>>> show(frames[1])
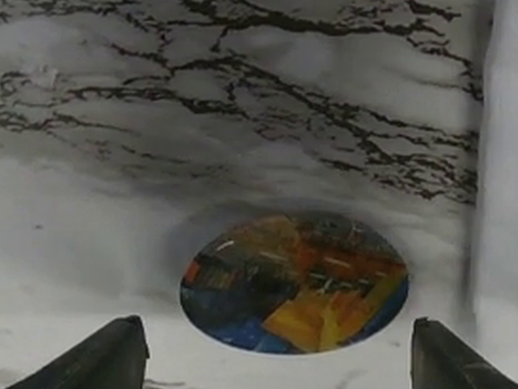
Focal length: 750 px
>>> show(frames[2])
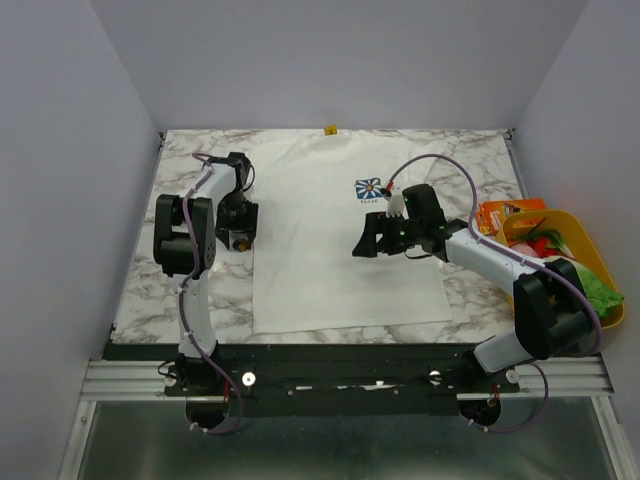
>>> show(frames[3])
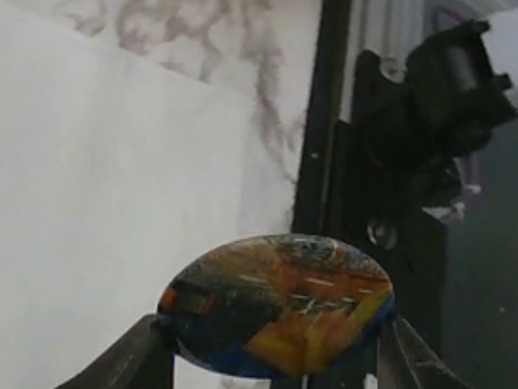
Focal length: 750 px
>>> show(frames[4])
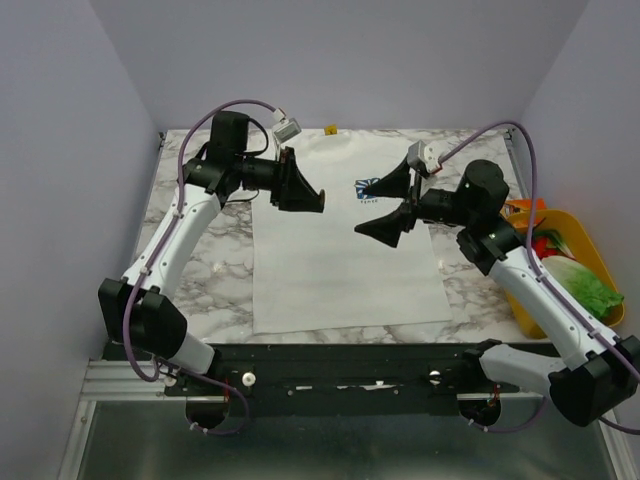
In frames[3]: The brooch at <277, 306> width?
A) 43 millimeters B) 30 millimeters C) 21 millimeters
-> A
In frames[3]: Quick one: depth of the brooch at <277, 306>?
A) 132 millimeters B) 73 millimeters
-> A
